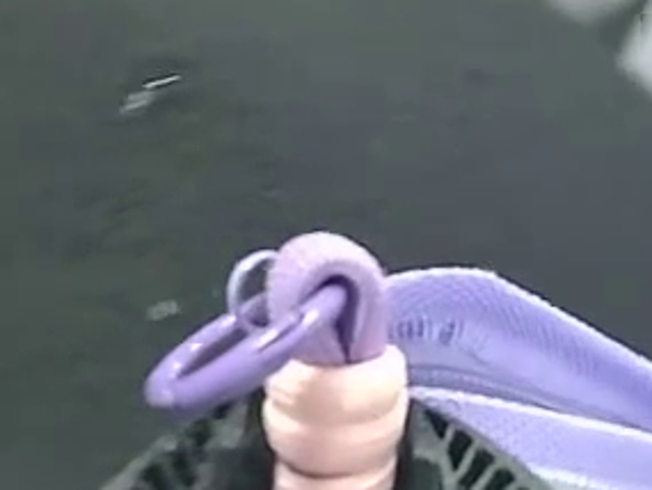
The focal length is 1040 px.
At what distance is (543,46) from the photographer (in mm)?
441

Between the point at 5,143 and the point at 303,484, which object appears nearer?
the point at 303,484

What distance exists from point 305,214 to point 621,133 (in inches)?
5.62

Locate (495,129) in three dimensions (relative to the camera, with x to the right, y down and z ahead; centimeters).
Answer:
(6.7, -4.6, 40.8)

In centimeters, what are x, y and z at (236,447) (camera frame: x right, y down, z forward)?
(-1.0, 2.3, 11.7)

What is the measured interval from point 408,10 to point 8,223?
0.19 m

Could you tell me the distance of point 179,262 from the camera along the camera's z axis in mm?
347

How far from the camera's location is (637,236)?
38.8 centimetres

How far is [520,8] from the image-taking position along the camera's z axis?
453 millimetres

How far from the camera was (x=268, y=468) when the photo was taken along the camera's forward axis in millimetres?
123

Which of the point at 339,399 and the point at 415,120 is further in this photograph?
the point at 415,120

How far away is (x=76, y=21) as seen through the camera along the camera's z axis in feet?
1.32

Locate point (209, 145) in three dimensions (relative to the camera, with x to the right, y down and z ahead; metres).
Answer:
(-0.042, -0.036, 0.378)

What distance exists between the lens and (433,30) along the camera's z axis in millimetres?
434

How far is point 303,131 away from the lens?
0.39 metres

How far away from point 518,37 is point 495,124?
0.177 feet

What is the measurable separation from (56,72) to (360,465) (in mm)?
297

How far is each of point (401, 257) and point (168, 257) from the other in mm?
80

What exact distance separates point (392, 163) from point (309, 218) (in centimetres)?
4.3

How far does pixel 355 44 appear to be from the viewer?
0.42m
